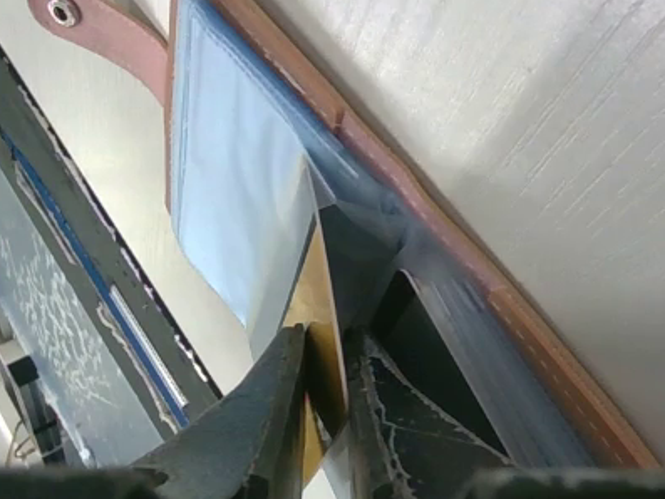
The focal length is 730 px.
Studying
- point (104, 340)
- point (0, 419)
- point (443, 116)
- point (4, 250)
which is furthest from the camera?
point (0, 419)

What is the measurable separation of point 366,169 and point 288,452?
55 mm

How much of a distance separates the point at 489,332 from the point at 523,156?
0.098 feet

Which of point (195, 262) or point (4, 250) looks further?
point (4, 250)

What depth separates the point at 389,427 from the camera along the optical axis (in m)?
0.091

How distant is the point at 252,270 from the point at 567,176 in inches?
4.03

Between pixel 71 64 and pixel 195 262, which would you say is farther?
pixel 71 64

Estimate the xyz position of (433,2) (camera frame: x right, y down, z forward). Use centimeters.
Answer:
(1.5, -3.7, 10.9)

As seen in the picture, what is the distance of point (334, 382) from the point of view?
0.129 m

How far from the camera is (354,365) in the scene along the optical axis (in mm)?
121

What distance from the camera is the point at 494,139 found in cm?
11.1

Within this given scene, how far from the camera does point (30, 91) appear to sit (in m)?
0.328

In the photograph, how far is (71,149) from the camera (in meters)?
0.314

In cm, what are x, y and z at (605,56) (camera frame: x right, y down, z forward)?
(3.4, -2.4, 9.0)

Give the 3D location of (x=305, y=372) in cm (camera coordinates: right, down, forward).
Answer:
(-0.5, 2.3, 13.5)

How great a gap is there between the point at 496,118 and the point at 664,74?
28 mm

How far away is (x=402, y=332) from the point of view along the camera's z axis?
133 millimetres

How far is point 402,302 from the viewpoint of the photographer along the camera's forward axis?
5.15 inches

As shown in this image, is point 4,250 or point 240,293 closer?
point 240,293

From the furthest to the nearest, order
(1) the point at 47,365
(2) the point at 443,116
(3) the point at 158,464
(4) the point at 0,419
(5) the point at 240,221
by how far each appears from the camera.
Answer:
(4) the point at 0,419
(1) the point at 47,365
(5) the point at 240,221
(2) the point at 443,116
(3) the point at 158,464

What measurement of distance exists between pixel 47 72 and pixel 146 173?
0.083m

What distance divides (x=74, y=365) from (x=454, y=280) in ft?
1.534

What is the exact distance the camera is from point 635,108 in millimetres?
90
